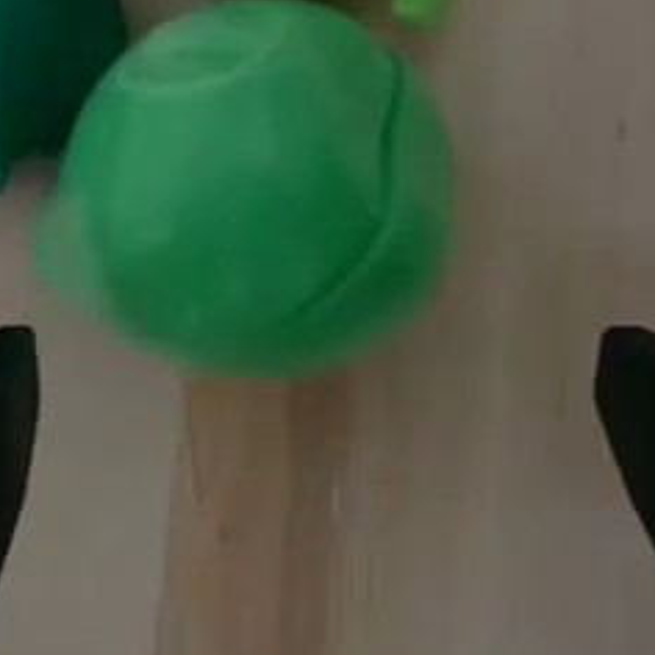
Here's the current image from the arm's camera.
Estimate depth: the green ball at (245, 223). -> 9.8 cm
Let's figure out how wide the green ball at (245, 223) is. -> 4.6 cm
